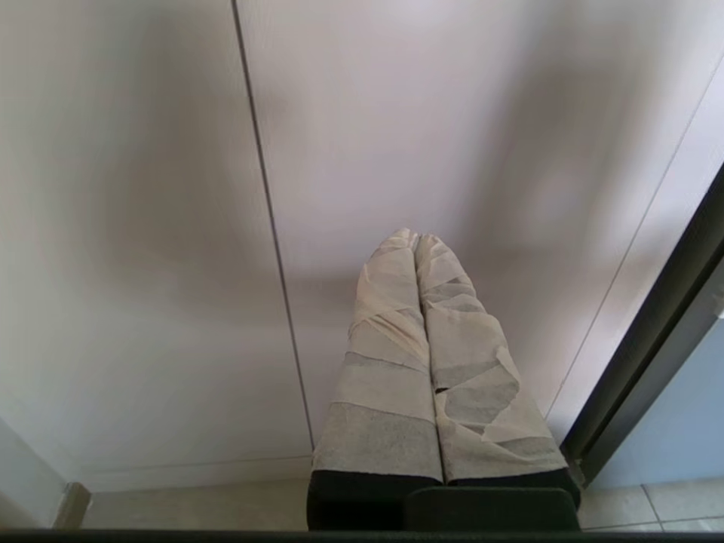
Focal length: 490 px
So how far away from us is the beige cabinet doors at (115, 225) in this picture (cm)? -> It's 56.9 cm away.
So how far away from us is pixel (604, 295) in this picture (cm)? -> It's 73.2 cm away.
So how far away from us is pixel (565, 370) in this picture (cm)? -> It's 87.9 cm away.
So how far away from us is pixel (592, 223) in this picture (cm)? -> It's 62.3 cm away.
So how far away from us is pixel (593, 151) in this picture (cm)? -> It's 54.4 cm away.
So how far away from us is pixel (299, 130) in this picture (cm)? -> It's 49.9 cm away.
